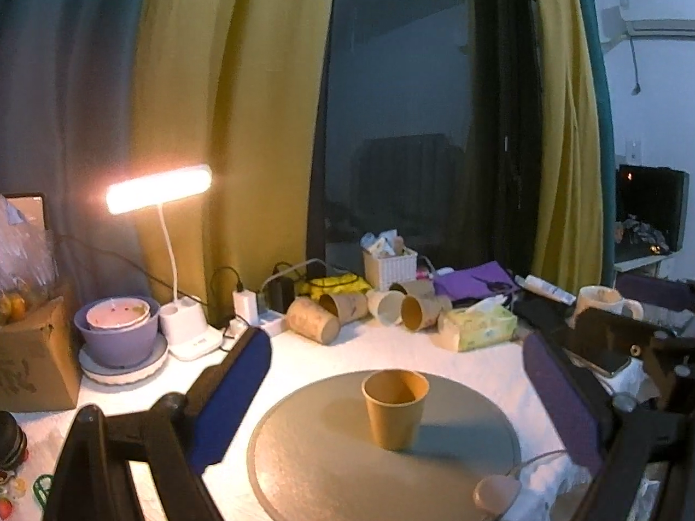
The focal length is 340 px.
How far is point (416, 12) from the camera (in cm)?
90.9
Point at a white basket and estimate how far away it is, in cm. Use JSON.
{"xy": [397, 269], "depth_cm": 72.8}
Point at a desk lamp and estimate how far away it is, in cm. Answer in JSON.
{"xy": [191, 338], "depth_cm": 49.8}
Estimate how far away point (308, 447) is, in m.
0.32
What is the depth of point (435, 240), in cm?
116.0
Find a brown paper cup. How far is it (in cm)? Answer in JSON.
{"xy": [309, 321], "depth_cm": 56.1}
